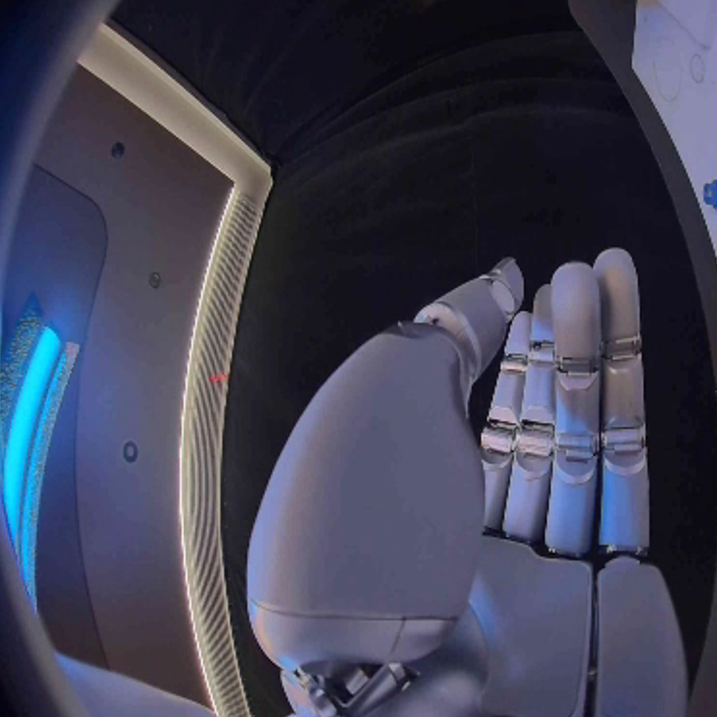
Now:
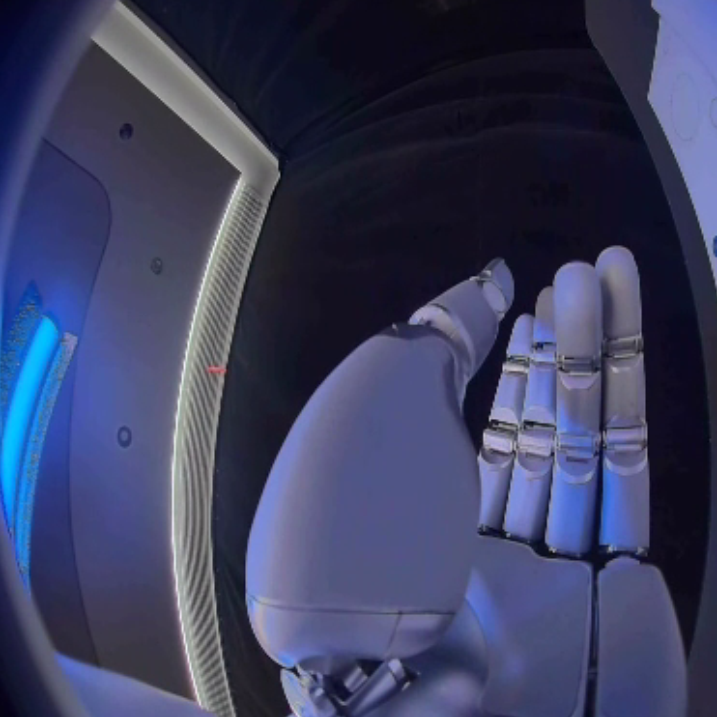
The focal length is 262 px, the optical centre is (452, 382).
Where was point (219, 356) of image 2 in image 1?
[221, 364]
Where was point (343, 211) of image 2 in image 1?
[337, 210]
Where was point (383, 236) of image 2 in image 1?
[379, 230]
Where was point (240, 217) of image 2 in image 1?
[236, 226]
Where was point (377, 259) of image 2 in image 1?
[374, 253]
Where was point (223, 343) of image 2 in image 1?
[224, 350]
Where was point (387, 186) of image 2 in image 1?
[381, 181]
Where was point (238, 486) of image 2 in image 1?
[245, 492]
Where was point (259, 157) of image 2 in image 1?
[252, 165]
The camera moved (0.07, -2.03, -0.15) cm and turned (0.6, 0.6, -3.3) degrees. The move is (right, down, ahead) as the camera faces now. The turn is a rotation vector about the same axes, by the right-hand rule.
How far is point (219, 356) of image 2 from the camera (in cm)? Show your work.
Match in image 1: (221, 364)
Lens distortion: too large to triangulate
Depth ≈ 102.6 cm
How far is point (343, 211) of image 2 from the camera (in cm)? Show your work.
Match in image 1: (337, 210)
Lens distortion: too large to triangulate
Depth ≈ 87.9 cm
